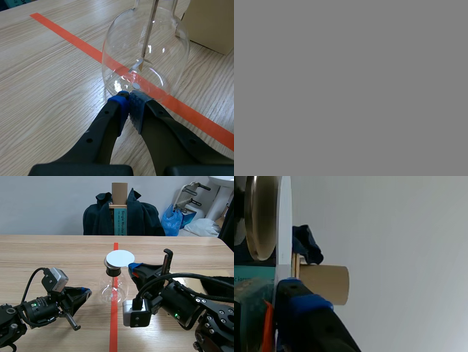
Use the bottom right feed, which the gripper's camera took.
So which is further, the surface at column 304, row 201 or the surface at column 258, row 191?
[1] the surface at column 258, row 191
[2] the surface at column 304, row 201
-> 2
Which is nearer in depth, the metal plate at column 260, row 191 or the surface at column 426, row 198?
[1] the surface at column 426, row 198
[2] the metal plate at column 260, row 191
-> 2
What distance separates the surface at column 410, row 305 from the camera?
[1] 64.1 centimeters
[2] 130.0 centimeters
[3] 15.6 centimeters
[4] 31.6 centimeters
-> 2
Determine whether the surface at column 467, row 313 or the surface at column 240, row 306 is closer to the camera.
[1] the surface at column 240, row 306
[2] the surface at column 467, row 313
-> 1
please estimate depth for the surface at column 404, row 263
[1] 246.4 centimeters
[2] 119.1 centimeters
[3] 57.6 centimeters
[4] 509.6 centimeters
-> 2
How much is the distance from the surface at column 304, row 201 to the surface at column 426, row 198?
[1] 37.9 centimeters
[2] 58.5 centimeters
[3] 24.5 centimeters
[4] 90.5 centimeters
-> 1
